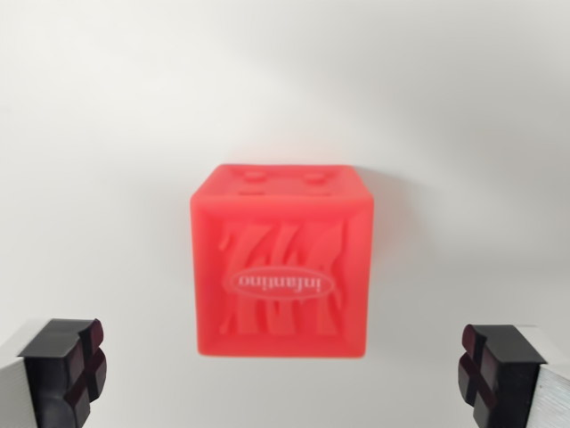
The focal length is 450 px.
Pixel (11, 108) appears at a camera distance of 17.1 cm.
The extra depth of pixel (175, 372) over pixel (271, 16) is 4.1 cm.
The camera depth at pixel (555, 248) is 18.8 cm.
